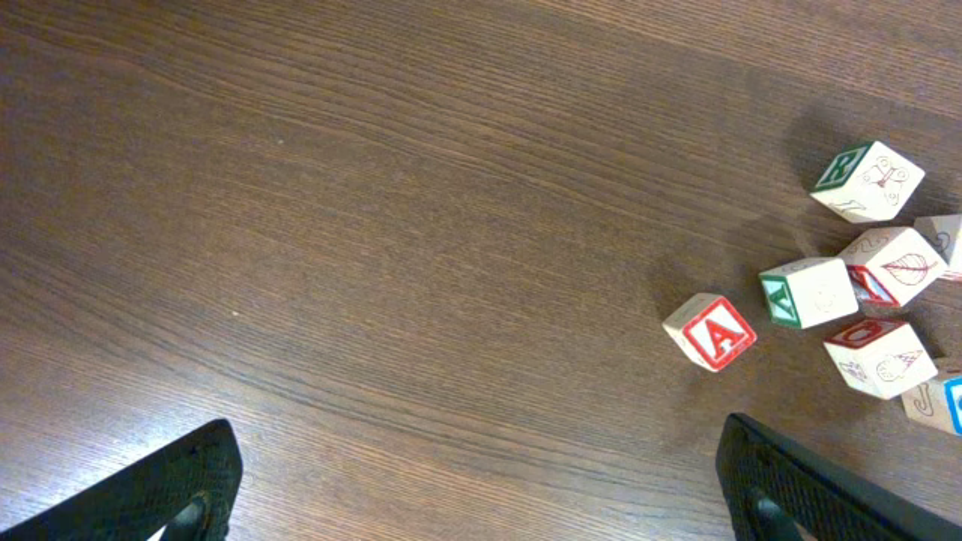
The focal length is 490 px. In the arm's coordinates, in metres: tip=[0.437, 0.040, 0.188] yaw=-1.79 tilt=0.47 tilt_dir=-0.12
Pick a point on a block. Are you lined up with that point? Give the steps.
Block: pixel (869, 179)
Spot straight below the gripper: (495, 332)
Error right in the picture ≈ 0.192 m
Error up in the picture ≈ 0.086 m
Picture right, in the arm's axes = (cos(yaw), sin(yaw)) = (cos(-1.79), sin(-1.79)) = (-0.217, -0.976)
Picture up, in the arm's axes = (-sin(yaw), cos(yaw)) = (0.976, -0.217)
Move = error right × picture right + error up × picture up = 0.192 × (-0.217, -0.976) + 0.086 × (0.976, -0.217) = (0.042, -0.206) m
Target = tip + move = (0.437, 0.040) + (0.042, -0.206) = (0.479, -0.166) m
Length of the move = √(0.042² + (-0.206)²) = 0.210 m
Lined up (within 0.02 m)? 0.210 ≥ 0.02, so no
